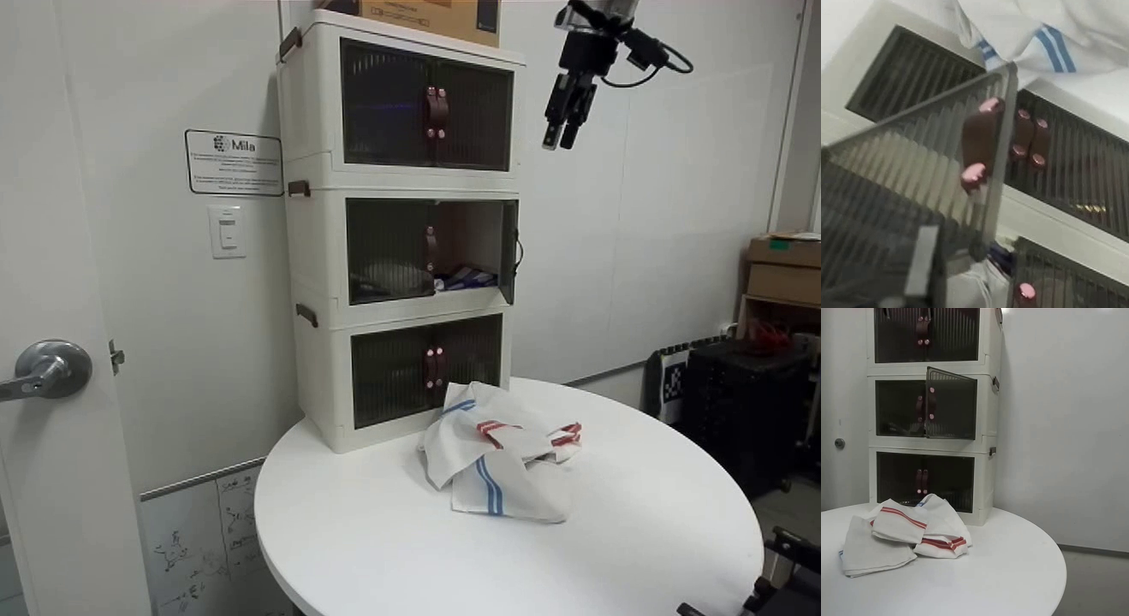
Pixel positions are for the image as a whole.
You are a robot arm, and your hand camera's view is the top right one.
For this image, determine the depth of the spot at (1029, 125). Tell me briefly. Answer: The camera is 692 mm from the spot at (1029, 125).
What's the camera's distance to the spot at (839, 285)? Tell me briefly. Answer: Roughly 423 mm from the viewpoint.
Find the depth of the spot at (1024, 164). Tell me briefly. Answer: It's 629 mm away.
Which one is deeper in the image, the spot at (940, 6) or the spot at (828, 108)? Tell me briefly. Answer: the spot at (940, 6)
